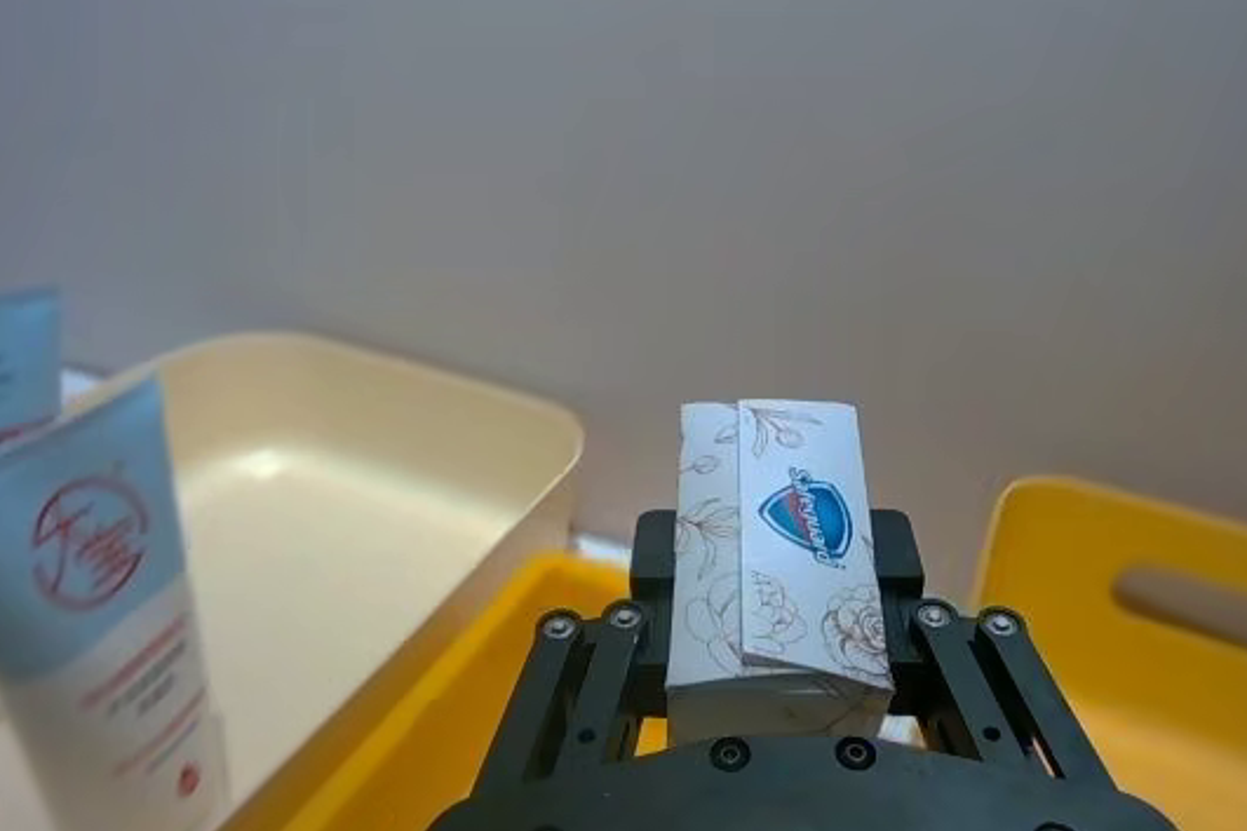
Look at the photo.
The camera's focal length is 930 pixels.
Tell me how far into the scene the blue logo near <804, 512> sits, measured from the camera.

0.16 metres.

